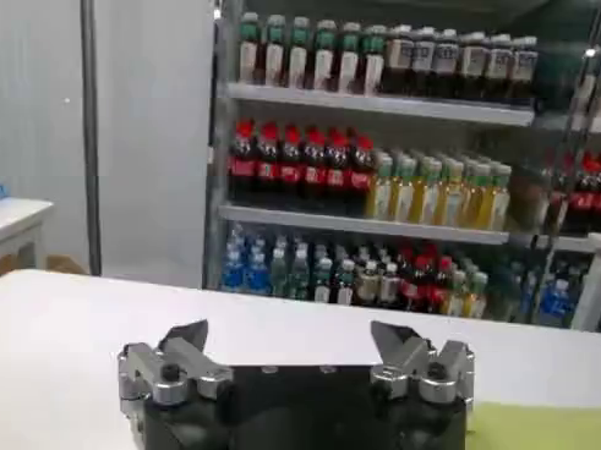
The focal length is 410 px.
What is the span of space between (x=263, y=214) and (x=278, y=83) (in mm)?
389

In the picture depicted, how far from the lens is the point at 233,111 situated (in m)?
1.42

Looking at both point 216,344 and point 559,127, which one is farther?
point 559,127

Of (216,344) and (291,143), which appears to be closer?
(216,344)

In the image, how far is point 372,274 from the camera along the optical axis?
4.282ft

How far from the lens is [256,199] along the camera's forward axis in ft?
4.14

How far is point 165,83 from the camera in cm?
166.2

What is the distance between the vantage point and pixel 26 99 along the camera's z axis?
1.66 meters

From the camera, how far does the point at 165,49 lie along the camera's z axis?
5.350 feet

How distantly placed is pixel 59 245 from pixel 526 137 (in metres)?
1.94

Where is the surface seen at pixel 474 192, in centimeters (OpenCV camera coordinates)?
(52.7, -9.9, 128.2)

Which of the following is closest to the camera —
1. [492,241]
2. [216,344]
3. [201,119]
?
[216,344]

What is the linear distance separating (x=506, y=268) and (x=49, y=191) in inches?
73.61

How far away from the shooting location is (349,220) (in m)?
1.24

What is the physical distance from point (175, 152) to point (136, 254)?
1.738ft

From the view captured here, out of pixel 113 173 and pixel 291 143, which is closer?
pixel 291 143

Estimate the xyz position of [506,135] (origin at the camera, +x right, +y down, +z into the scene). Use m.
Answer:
(0.662, -0.291, 1.367)

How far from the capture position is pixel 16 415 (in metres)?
0.30

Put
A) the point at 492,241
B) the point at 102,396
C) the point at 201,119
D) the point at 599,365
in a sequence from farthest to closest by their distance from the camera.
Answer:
the point at 201,119
the point at 492,241
the point at 599,365
the point at 102,396

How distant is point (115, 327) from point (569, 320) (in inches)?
55.46

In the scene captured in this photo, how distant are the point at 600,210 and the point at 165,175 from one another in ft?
5.22

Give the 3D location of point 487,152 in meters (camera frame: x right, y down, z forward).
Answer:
(0.645, -0.252, 1.458)

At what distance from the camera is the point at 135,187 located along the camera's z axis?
177.0 centimetres
